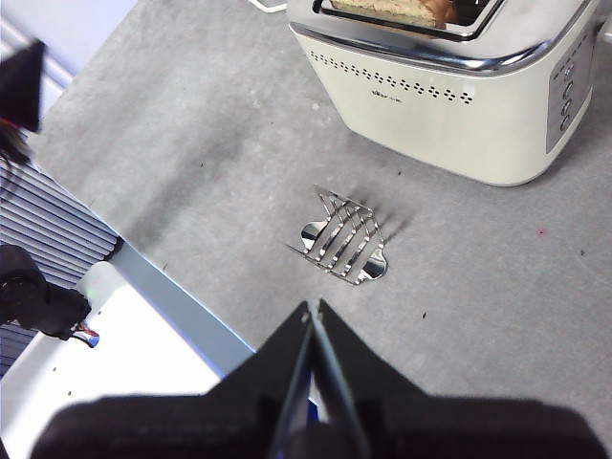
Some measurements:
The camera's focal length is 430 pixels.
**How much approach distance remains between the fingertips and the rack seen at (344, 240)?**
approximately 13.4 inches

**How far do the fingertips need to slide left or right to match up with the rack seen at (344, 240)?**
1.4 inches to the right

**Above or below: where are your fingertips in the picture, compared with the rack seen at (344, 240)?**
below

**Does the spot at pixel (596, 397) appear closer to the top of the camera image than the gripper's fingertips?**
no

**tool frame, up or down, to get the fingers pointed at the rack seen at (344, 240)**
down

